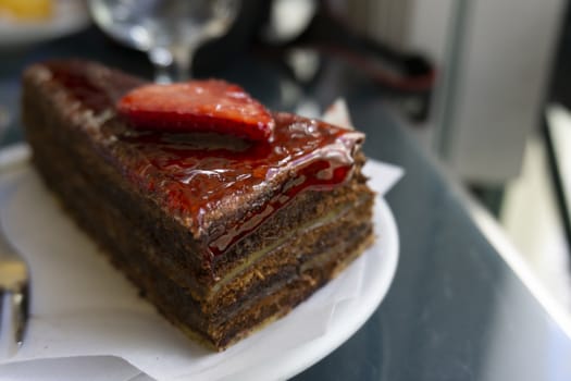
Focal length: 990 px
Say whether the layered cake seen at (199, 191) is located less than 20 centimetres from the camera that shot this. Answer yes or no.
No.
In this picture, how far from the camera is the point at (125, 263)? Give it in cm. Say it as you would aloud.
Twenty-eight centimetres.
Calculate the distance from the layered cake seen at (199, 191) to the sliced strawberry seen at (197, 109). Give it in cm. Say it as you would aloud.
Three centimetres.
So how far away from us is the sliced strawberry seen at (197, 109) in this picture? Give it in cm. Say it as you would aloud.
Twenty-six centimetres.
